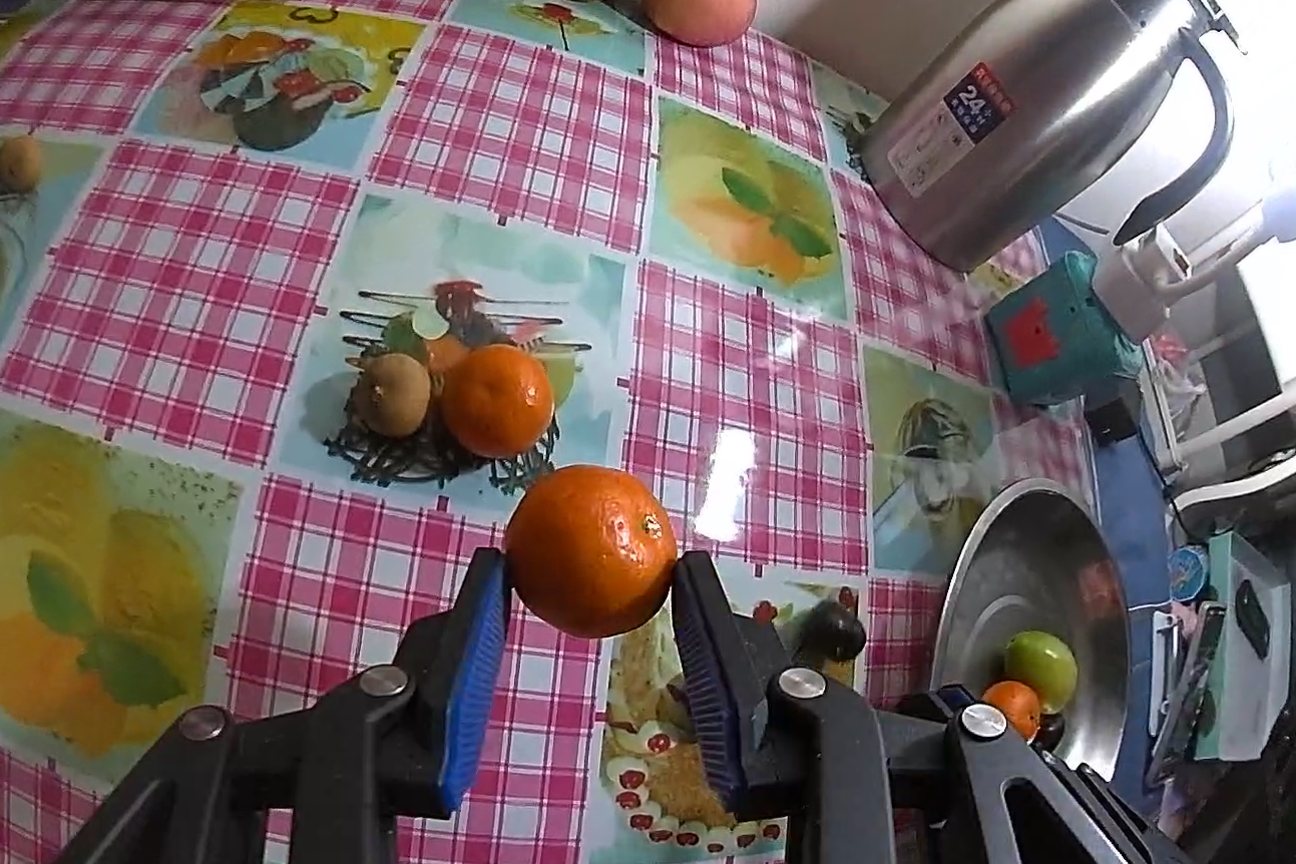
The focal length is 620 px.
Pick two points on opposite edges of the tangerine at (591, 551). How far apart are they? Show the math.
Actual size ≈ 3.6 cm
Edges: (571, 465), (612, 635)
Size in pixels = √((612 - 571)² + (635 - 465)²) = 175 px
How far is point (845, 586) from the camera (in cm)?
24.0
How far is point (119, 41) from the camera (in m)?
0.210
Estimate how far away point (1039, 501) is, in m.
0.270
